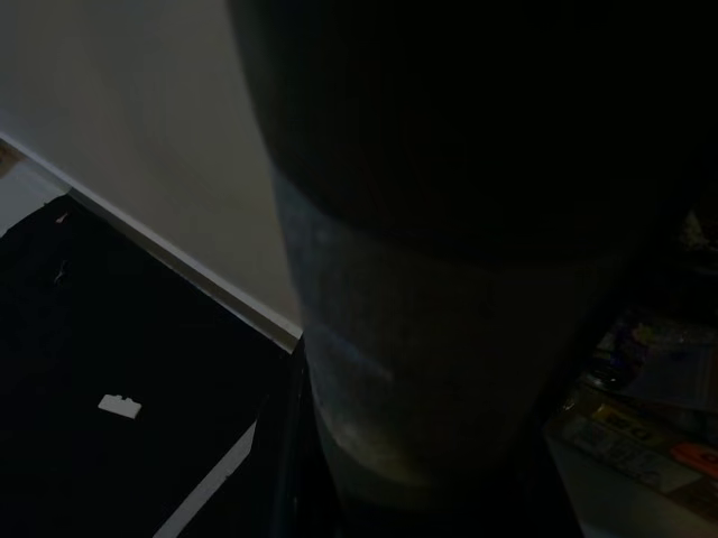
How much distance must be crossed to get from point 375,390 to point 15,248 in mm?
1096

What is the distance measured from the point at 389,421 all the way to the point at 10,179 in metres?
1.237

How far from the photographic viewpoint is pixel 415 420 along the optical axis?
60 millimetres

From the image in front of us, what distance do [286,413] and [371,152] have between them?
0.041 m

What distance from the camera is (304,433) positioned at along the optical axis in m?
0.065

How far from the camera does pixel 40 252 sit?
893 mm

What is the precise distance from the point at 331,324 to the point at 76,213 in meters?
1.080

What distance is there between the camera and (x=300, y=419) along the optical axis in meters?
0.067

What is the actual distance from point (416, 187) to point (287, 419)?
0.129 feet

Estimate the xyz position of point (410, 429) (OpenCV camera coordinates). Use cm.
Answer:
(0.6, 2.2, 6.1)

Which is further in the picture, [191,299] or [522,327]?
[191,299]

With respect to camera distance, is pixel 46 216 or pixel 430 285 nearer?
pixel 430 285

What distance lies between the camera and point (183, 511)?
61.9 cm

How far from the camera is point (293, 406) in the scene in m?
0.068

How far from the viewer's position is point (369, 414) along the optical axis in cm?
6.2

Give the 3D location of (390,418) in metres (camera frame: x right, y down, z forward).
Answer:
(0.004, 0.020, 0.061)

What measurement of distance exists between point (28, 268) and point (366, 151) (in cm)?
104.6

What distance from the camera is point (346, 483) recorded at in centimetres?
6.6

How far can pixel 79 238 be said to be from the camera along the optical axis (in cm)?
90.9

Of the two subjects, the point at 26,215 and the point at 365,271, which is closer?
the point at 365,271

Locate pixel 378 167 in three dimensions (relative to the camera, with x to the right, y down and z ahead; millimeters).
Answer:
(2, -11, 49)
